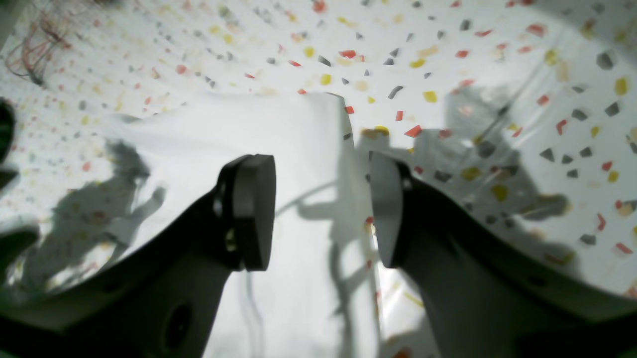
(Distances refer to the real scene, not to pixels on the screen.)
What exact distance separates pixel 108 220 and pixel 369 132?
32.6 centimetres

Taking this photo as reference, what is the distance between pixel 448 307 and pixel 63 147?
0.52 m

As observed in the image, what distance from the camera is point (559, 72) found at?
0.22 metres

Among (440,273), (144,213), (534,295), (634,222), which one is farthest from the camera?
(144,213)

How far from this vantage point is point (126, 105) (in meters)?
0.37

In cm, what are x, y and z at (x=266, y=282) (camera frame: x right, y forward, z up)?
(-4.7, 25.1, -9.5)

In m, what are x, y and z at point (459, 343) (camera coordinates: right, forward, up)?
(0.035, 0.067, -0.041)

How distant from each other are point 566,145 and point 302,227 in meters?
0.22

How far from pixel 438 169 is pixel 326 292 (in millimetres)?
147

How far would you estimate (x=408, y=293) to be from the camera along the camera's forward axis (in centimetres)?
21.8

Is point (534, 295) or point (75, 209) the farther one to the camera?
point (75, 209)

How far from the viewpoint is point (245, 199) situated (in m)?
0.09

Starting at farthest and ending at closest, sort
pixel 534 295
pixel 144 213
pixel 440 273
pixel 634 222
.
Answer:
1. pixel 144 213
2. pixel 634 222
3. pixel 440 273
4. pixel 534 295

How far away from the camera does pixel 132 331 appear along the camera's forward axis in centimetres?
5.2

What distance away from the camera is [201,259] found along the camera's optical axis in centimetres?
7.5

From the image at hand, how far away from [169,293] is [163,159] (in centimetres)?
29.7

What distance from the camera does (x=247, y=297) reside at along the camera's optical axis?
0.25 meters

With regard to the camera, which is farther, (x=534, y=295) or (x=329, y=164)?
(x=329, y=164)

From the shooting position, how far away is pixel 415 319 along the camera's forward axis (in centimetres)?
21.2

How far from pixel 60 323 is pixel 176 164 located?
0.967 ft

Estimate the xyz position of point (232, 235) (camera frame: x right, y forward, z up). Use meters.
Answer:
(-0.028, 0.087, -0.018)

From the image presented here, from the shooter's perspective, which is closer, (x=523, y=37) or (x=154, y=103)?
(x=523, y=37)

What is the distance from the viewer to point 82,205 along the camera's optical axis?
34.9 centimetres
